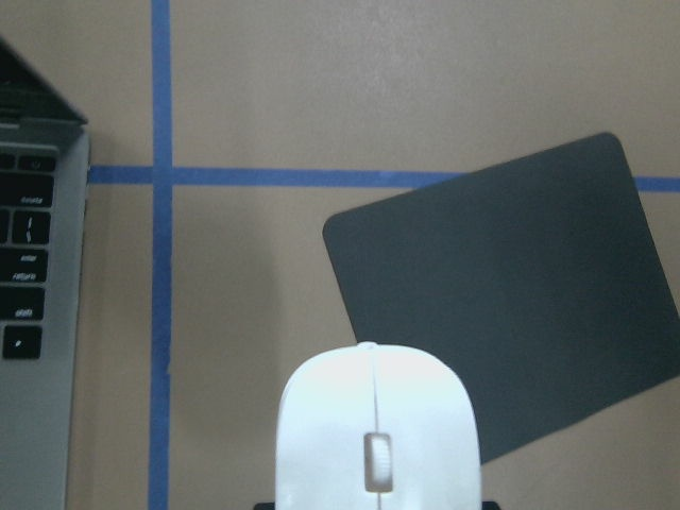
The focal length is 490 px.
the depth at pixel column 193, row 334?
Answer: 26.7 cm
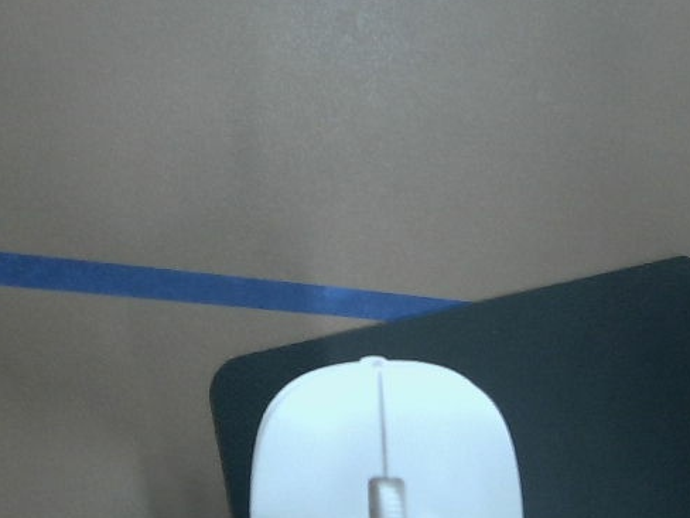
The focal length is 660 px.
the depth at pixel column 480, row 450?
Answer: 14.6 cm
